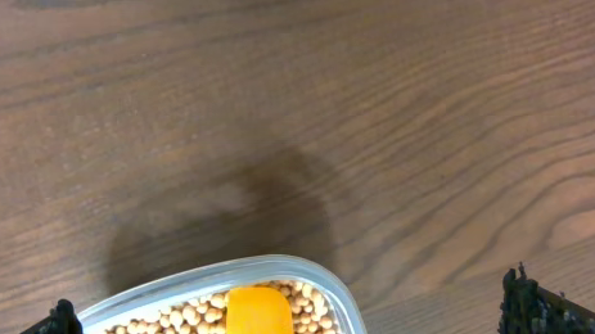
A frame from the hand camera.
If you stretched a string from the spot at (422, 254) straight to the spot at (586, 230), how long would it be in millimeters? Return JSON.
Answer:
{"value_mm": 121}
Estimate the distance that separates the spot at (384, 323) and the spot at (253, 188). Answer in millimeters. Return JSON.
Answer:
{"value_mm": 127}
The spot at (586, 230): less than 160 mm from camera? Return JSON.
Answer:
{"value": false}
